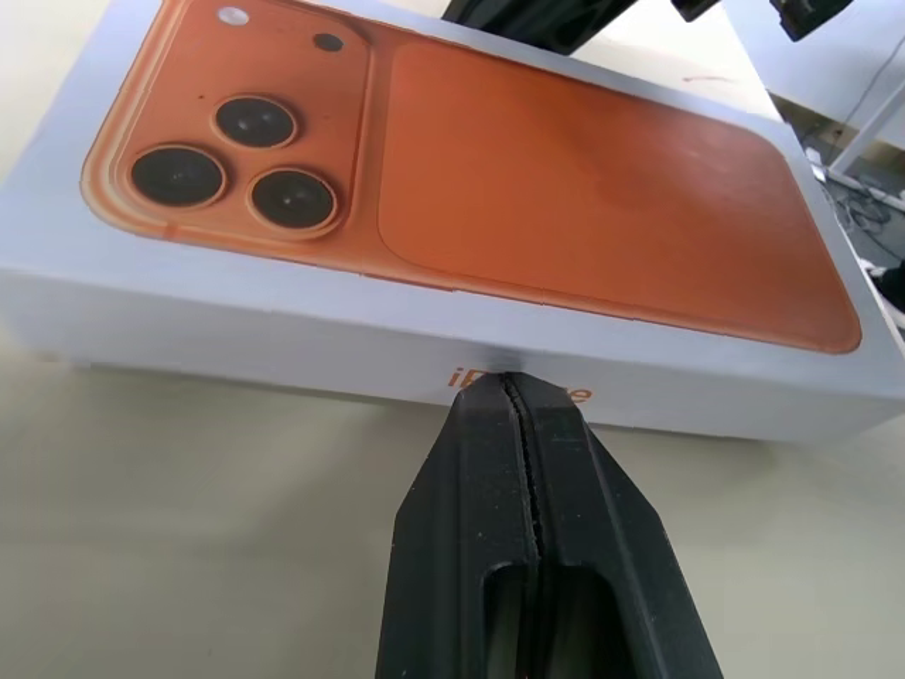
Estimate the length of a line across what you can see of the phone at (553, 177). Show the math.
True size ≈ 14.7 cm
Opposite edges: (116, 100), (813, 224)
Size in the image = sqrt((813 - 116)^2 + (224 - 100)^2) = 708 px
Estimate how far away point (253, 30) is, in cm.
10.7
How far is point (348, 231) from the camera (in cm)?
8.9
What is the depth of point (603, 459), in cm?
7.0
